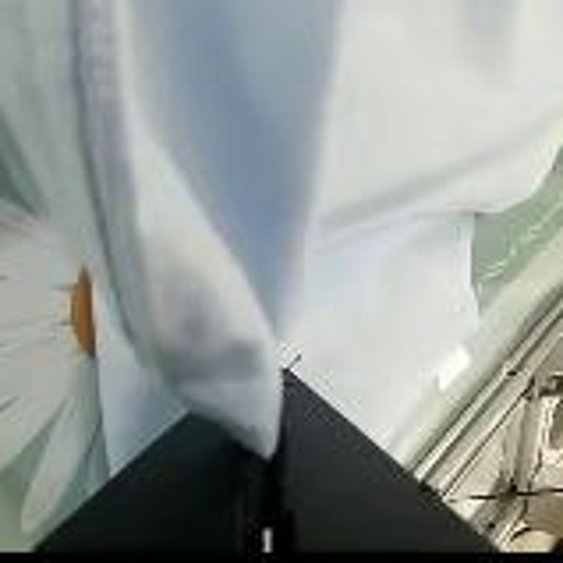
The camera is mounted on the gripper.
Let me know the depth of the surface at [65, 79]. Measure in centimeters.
About 15.2 cm from the camera.
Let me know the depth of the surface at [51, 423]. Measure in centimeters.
About 19.1 cm from the camera.
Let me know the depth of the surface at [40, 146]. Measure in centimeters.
About 15.8 cm from the camera.
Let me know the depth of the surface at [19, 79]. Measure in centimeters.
About 14.9 cm from the camera.
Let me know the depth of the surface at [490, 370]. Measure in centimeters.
About 42.3 cm from the camera.
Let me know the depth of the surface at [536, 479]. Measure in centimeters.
About 52.2 cm from the camera.
